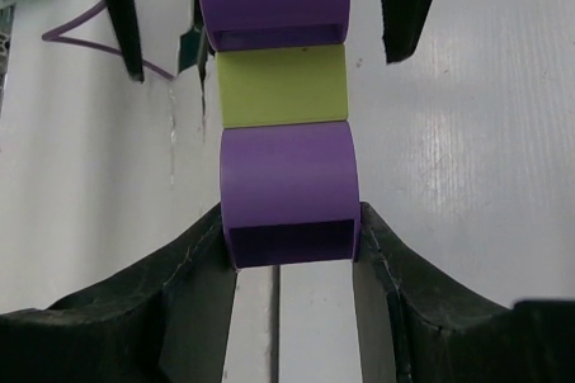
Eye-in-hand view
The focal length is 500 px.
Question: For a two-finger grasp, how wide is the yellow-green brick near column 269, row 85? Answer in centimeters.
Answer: 1.9 centimeters

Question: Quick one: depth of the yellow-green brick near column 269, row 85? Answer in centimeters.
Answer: 12.1 centimeters

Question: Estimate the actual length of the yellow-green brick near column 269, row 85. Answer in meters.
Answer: 0.031 meters

